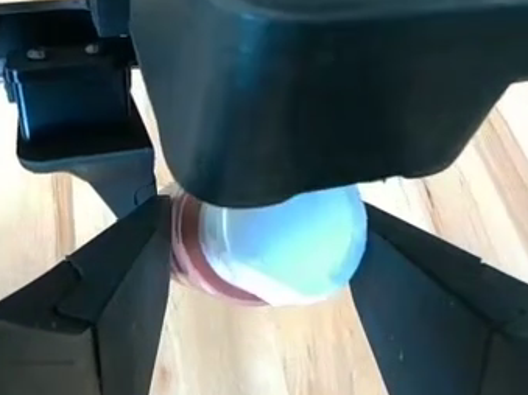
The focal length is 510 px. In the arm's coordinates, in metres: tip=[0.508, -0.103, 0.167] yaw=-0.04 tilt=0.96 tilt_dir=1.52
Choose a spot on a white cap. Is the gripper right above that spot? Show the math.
White cap: pixel (285, 249)
Going straight down, the gripper lands at: (258, 218)
Gap right in the image ≈ 0.003 m
Gap up in the image ≈ -0.015 m
Image right, in the arm's axes = (cos(yaw), sin(yaw)) = (cos(-0.04), sin(-0.04)) = (0.999, -0.040)
Image up, in the arm's axes = (-sin(yaw), cos(yaw)) = (0.040, 0.999)
Move = gap right × image right + gap up × image up = 0.003 × (0.999, -0.040) + (-0.015) × (0.040, 0.999) = (0.002, -0.015) m
Target = tip + move = (0.508, -0.103) + (0.002, -0.015) = (0.510, -0.118) m
Distance to move = √(0.002² + (-0.015)²) = 0.015 m
Lined up (within 0.02 m)? 0.015 < 0.02, so yes
